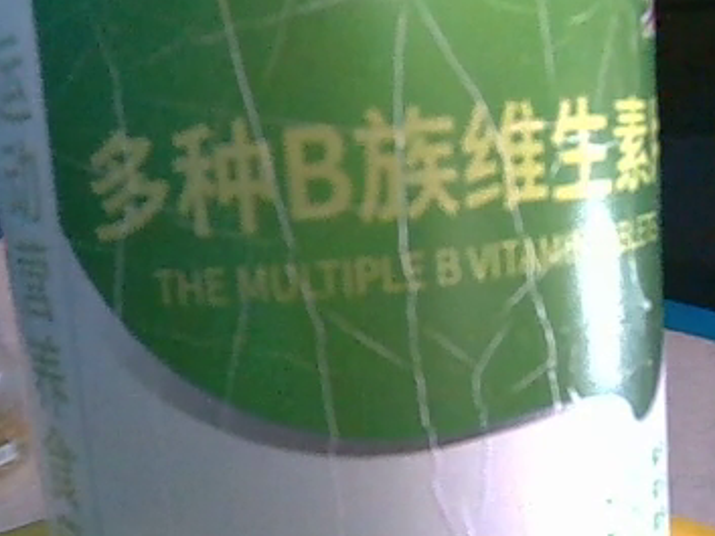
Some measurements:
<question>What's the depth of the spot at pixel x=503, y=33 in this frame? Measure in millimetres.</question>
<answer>43mm</answer>
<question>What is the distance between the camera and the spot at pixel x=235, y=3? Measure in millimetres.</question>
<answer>41mm</answer>
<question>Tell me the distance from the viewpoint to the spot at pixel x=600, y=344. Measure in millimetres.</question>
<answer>48mm</answer>
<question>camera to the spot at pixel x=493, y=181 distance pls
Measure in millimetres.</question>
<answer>44mm</answer>
